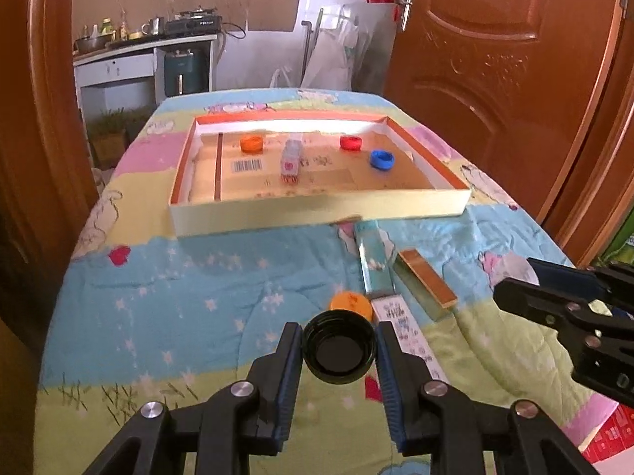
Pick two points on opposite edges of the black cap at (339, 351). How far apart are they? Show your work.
Physical span ≈ 3.2 cm
Opposite edges: (339, 308), (339, 385)
Apparent span = 385 − 308 = 77 px
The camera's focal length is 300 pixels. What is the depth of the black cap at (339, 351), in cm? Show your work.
Depth = focal length × physical span ÷ apparent span = 300 × 3.2 ÷ 77 = 12.5 cm
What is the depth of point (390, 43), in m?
1.399
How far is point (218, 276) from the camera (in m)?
0.211
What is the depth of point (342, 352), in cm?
11.9
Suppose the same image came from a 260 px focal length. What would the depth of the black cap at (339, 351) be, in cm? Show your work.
Depth = focal length × physical span ÷ apparent span = 260 × 3.2 ÷ 77 = 10.8 cm
